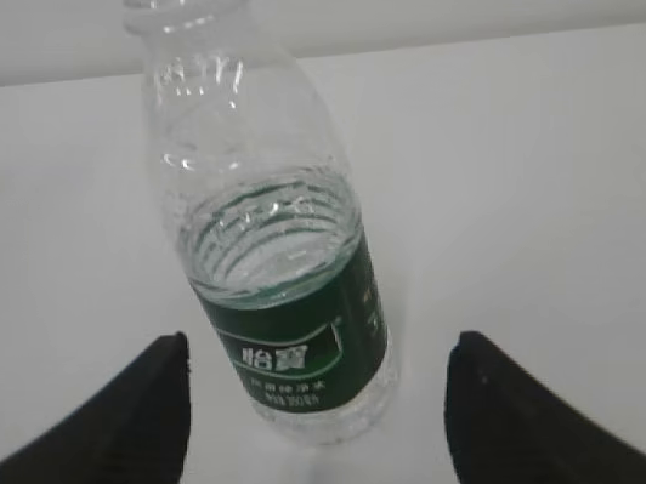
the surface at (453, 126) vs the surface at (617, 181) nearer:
the surface at (617, 181)
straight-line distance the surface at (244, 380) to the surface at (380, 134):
8 inches
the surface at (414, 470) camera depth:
8 inches
